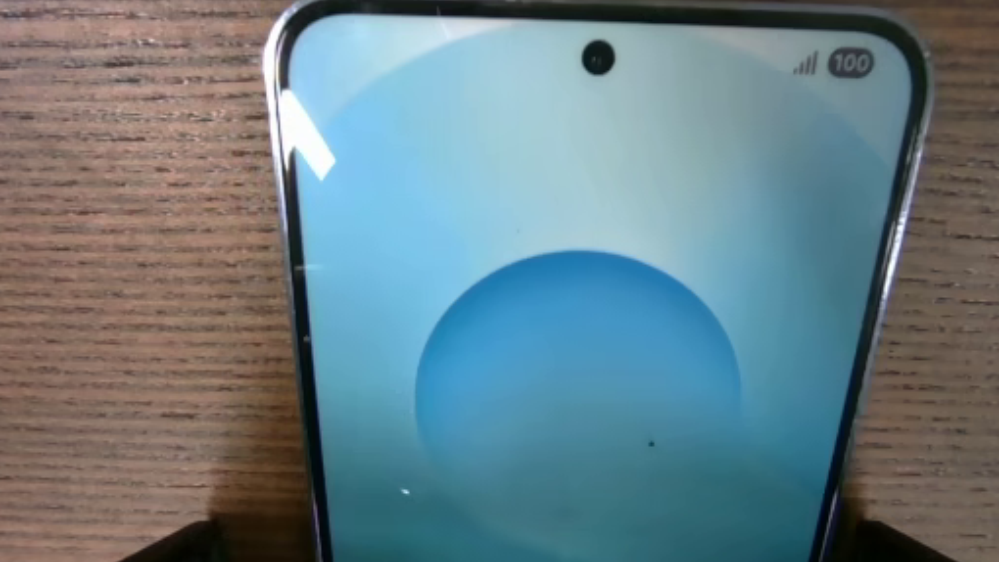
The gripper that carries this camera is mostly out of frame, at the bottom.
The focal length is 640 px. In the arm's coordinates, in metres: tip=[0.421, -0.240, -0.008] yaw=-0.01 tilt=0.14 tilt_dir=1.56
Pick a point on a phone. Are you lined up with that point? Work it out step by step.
Phone: pixel (596, 179)
Spot straight below the gripper: (537, 555)
Gap right in the image ≈ 0.006 m
Gap up in the image ≈ 0.055 m
Image right, in the arm's axes = (cos(yaw), sin(yaw)) = (cos(-0.01), sin(-0.01)) = (1.000, -0.010)
Image up, in the arm's axes = (-sin(yaw), cos(yaw)) = (0.010, 1.000)
Move = gap right · image right + gap up · image up = 0.006 · (1.000, -0.010) + 0.055 · (0.010, 1.000) = (0.007, 0.055) m
Target = tip + move = (0.421, -0.240) + (0.007, 0.055) = (0.428, -0.185) m
Distance to move = √(0.007² + 0.055²) = 0.055 m
Lined up (within 0.02 m)? 0.055 ≥ 0.02, so no
